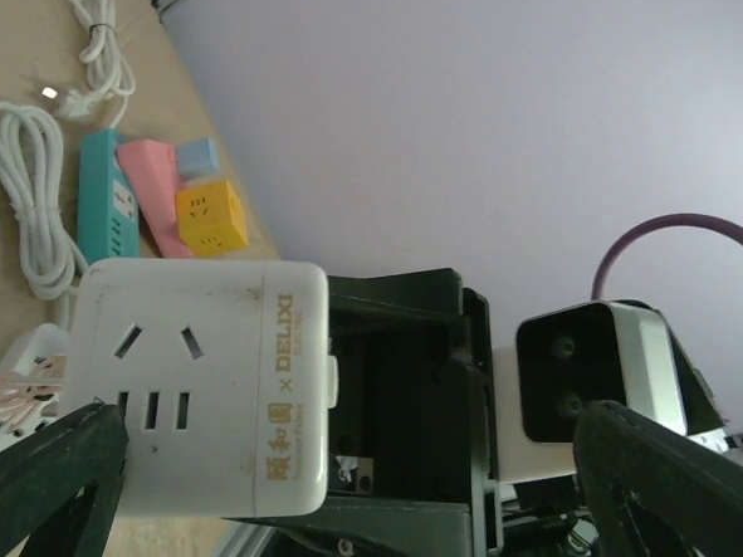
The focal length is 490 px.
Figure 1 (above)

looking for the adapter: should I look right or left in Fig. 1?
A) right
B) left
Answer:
B)
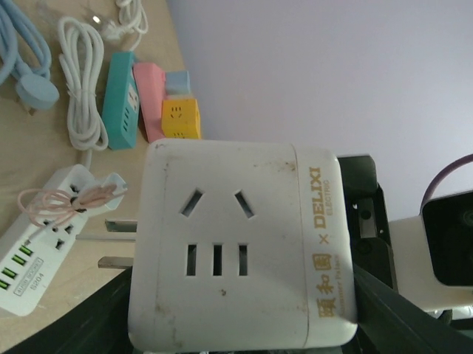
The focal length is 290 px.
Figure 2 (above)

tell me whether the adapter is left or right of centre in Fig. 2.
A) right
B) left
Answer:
B)
